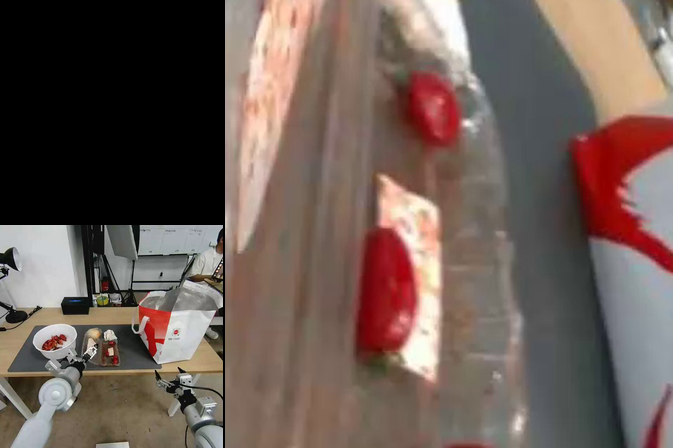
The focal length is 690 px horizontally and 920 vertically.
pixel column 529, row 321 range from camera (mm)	364
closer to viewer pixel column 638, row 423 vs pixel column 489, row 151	pixel column 489, row 151
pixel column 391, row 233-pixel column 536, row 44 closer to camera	pixel column 391, row 233
